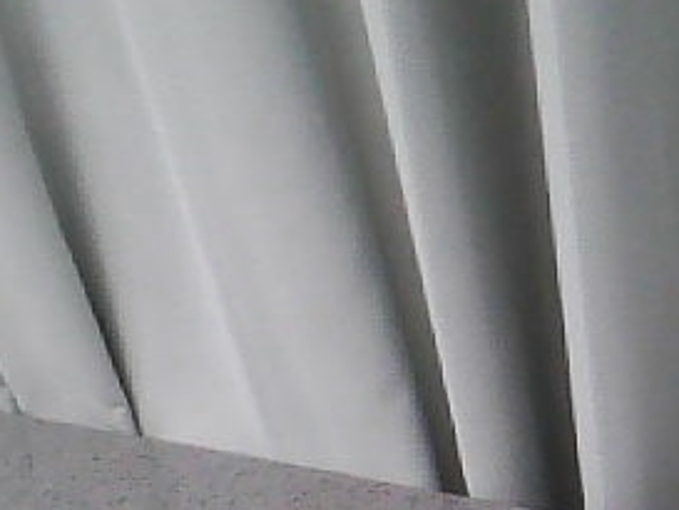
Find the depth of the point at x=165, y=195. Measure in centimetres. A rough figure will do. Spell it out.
sixty-two centimetres

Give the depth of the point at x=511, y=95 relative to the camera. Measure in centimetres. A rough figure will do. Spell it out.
fifty-three centimetres

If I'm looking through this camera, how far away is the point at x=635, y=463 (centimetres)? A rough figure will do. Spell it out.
fifty-five centimetres

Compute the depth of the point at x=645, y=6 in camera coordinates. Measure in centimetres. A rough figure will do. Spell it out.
forty-seven centimetres

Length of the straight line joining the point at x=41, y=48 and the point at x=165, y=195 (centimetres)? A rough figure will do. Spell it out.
ten centimetres

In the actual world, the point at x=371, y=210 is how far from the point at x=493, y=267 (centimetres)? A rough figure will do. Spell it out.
seven centimetres

